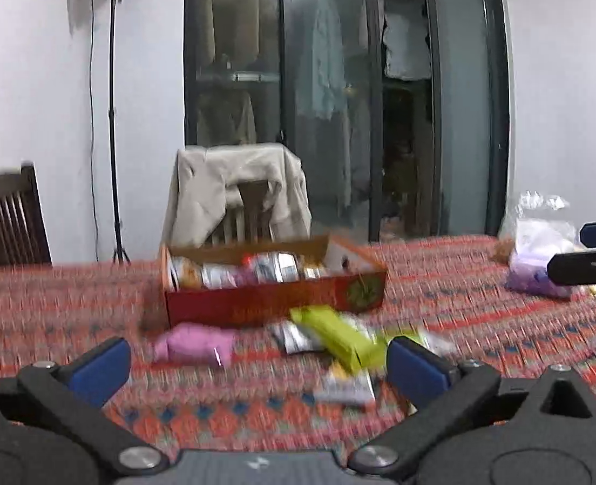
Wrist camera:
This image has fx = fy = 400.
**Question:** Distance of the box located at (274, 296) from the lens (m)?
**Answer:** It's roughly 0.532 metres from the lens.

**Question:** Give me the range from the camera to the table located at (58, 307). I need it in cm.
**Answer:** 55.9 centimetres, roughly.

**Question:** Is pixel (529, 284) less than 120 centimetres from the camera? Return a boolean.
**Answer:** True

